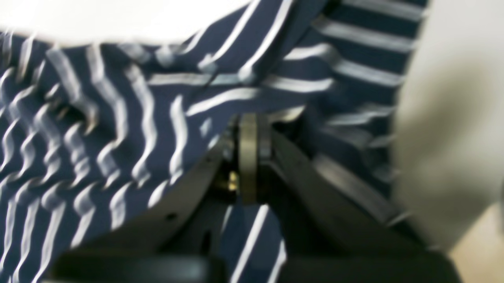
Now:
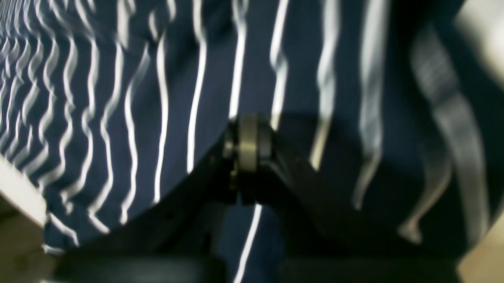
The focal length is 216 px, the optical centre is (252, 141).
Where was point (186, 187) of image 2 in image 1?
on the gripper
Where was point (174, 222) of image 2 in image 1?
on the gripper
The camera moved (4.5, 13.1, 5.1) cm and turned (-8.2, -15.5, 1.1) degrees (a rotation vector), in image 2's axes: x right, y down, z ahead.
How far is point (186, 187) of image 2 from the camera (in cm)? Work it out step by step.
Match in image 1: it moves with the camera, so can't triangulate
Depth by eye ~ 6.9 cm
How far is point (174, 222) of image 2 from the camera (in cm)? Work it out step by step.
Match in image 1: it moves with the camera, so can't triangulate
Depth by eye ~ 5.6 cm
